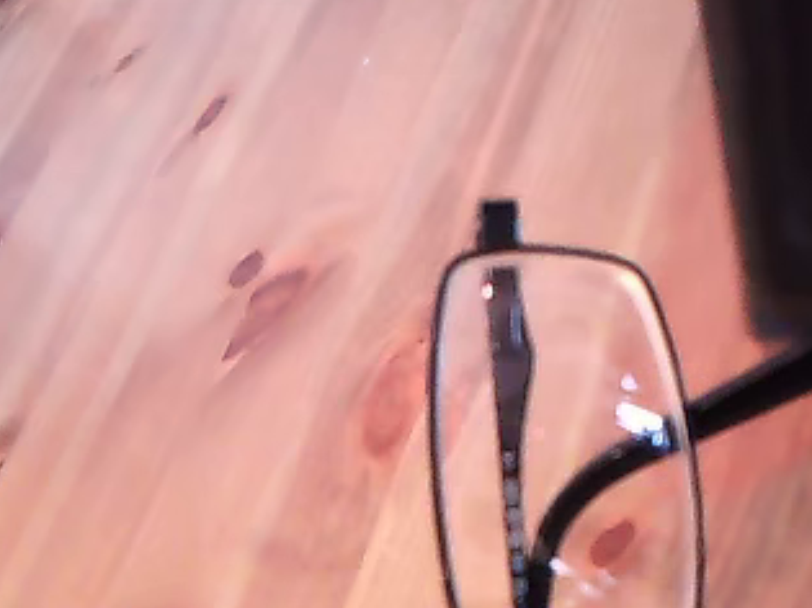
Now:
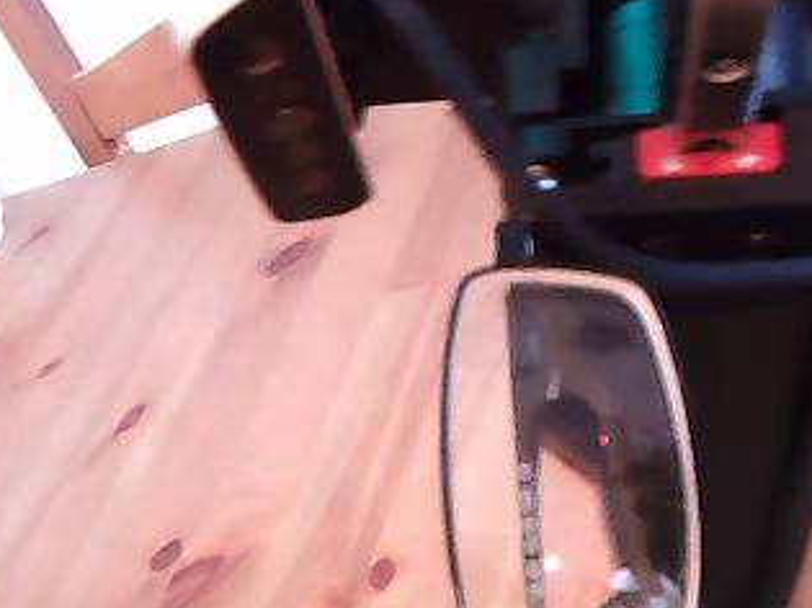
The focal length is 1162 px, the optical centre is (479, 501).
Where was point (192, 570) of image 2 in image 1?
[273, 286]
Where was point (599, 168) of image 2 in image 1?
moved
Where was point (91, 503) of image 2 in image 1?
[169, 211]
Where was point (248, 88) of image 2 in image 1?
moved
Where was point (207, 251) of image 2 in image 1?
out of view
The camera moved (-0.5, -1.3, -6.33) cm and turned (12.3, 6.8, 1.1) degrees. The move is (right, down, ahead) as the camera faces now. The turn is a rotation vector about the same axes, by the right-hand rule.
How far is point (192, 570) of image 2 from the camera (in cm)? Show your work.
In image 1: (273, 286)
Lens distortion: small
Corrected for the turn = (273, 286) rotated by (-12.3, -6.8, -1.1) degrees = (129, 541)
Shift in x = 129 - 192 = -63 px
Pixels from centre = 129 - 479 = -350 px
Depth = (focal length * move right - pixels from centre * move ahead) / shift = (1162 * (-0.5) - (-350) * (-6.33)) / (-63) = (-581 - 2215.5) / (-63) = -2796.5 / (-63) = 44.4 cm
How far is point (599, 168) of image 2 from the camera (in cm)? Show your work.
In image 1: it moved, so can't triangulate
Estimated depth: about 18.9 cm
